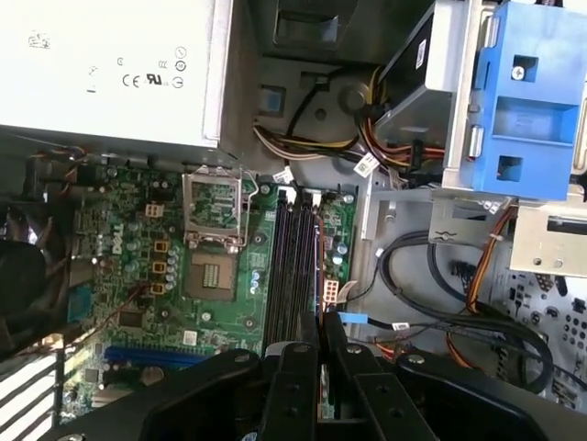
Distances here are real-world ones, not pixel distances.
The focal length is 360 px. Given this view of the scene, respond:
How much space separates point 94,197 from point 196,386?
27.0 centimetres

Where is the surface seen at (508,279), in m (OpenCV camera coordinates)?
(0.197, 0.050, 0.330)

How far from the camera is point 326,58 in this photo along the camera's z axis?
0.993ft

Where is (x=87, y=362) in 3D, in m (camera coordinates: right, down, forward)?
(-0.186, 0.124, 0.322)

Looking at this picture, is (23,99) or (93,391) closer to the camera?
(23,99)

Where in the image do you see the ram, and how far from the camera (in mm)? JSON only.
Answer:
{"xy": [318, 266], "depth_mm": 314}

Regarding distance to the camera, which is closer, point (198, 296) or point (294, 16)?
point (294, 16)

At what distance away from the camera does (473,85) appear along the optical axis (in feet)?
0.542

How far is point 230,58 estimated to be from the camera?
0.562 ft

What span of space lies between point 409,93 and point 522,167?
0.069m

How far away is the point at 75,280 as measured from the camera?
12.11 inches

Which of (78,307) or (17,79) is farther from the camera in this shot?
(78,307)

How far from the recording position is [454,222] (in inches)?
10.72

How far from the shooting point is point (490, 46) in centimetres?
16.1

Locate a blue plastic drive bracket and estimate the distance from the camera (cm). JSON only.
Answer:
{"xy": [527, 102], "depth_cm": 15.9}

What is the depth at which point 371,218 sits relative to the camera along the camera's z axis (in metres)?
0.319

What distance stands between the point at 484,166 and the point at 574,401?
207mm

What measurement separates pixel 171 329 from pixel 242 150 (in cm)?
17.8

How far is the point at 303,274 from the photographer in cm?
31.2
